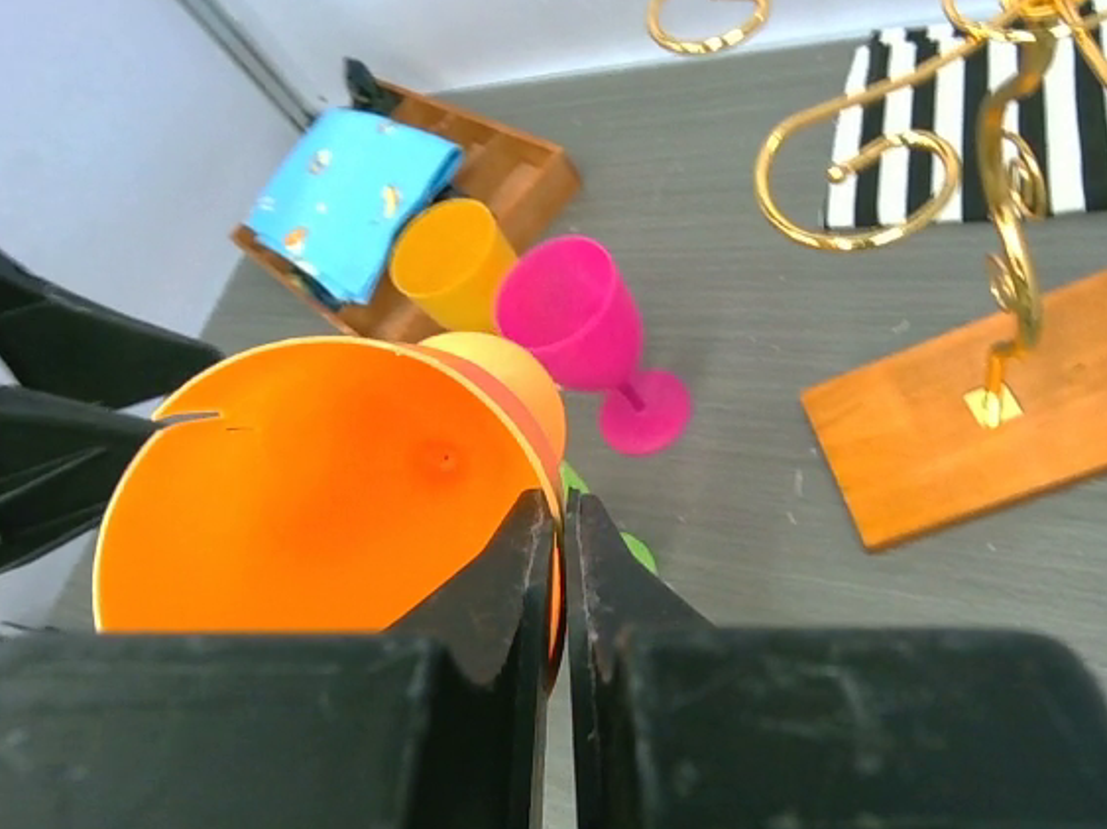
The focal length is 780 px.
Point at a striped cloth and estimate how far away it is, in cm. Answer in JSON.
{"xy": [1102, 162], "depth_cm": 53.0}
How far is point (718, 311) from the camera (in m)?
0.62
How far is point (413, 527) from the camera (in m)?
0.20
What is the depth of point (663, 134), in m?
0.74
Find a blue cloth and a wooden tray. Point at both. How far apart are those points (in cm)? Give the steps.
Blue cloth: pixel (364, 171), depth ≈ 78.3 cm
Wooden tray: pixel (533, 162), depth ≈ 77.4 cm
Difference in the image plane ≈ 17.3 cm
Depth difference = 78.3 - 77.4 = 0.9 cm
Straight-line distance = sqrt(difference in the image plane^2 + depth difference^2) = sqrt(17.3^2 + 0.9^2) = 17.3 cm
